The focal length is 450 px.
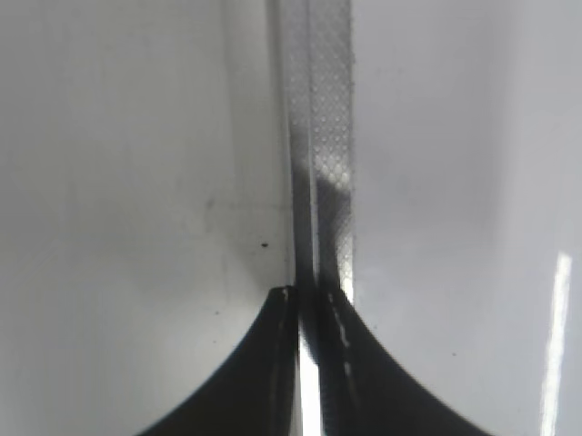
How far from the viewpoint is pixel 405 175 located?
11.7 cm

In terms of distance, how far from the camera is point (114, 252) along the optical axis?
4.55 inches

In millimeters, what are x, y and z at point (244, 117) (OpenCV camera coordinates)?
(-11, -21, 108)

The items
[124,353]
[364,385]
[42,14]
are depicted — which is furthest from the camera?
[124,353]

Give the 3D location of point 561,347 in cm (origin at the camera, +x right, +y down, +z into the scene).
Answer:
(8.0, 4.3, 13.3)

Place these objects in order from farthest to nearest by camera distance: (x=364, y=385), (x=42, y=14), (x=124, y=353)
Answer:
(x=124, y=353)
(x=42, y=14)
(x=364, y=385)

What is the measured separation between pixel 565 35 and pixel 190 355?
12.9 centimetres

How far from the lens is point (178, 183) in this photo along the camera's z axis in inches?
4.47

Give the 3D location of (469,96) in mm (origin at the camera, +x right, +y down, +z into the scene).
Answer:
(45, -27, 113)

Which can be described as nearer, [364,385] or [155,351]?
[364,385]

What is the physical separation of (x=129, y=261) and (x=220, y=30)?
62 mm

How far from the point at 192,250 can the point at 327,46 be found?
0.061m

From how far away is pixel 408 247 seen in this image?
0.396 ft

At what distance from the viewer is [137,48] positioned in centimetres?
10.3

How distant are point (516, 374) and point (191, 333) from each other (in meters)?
0.097

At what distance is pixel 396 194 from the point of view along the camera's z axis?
118 mm

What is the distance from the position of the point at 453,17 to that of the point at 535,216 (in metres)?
0.058

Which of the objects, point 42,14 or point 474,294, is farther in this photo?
point 474,294

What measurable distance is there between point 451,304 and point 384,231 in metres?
0.030

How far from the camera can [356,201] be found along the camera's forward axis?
11.5 centimetres

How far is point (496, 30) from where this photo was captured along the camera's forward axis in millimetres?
109

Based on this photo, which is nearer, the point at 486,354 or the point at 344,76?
the point at 344,76

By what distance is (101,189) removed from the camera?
0.112 m
